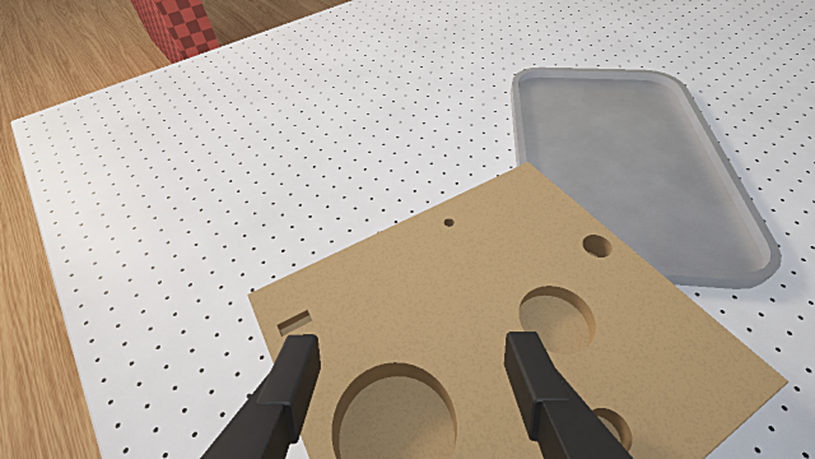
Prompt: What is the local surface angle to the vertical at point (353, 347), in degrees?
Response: approx. 90°

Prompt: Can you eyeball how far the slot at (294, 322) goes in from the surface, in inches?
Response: approx. 0.2 in

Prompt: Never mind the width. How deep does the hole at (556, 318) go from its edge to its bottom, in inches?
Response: approx. 0.3 in

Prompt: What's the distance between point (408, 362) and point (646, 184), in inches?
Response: approx. 9.8 in

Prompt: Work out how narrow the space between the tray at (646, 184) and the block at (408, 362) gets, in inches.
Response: approx. 0.4 in

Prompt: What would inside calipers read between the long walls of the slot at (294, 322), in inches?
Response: approx. 0.2 in

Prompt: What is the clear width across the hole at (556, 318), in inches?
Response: approx. 1.1 in

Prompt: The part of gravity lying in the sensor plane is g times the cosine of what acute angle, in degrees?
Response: approx. 51°

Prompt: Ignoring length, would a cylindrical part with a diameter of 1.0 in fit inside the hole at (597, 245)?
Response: no

